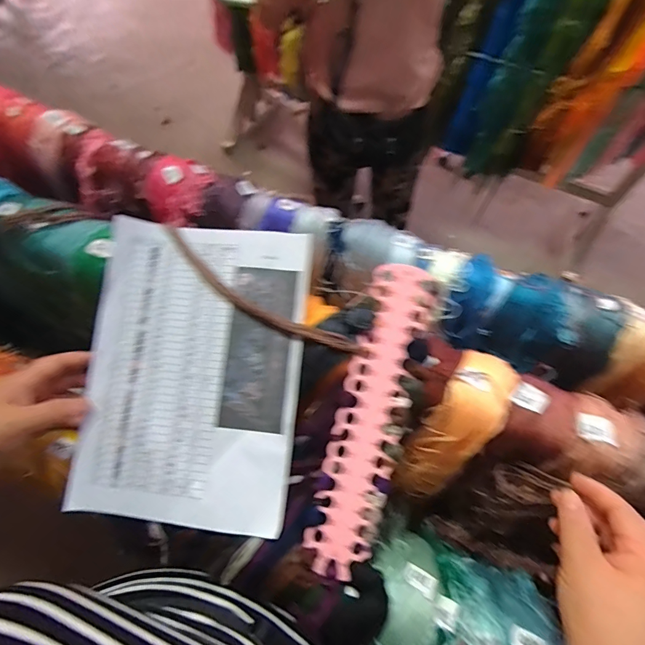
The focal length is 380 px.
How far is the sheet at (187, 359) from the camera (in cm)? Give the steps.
Edges: (211, 230), (171, 524)
Physical span ≈ 30.0 cm
Span in pixels = √((211 − 171)² + (524 − 230)²) = 297 px
Depth = focal length × physical span ÷ span in pixels = 380 × 30.0 ÷ 297 = 38.4 cm
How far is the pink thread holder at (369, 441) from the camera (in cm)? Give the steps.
Edges: (412, 267), (328, 577)
Physical span ≈ 30.4 cm
Span in pixels = √((412 − 328)² + (577 − 267)²) = 321 px
Depth = focal length × physical span ÷ span in pixels = 380 × 30.4 ÷ 321 = 36.0 cm
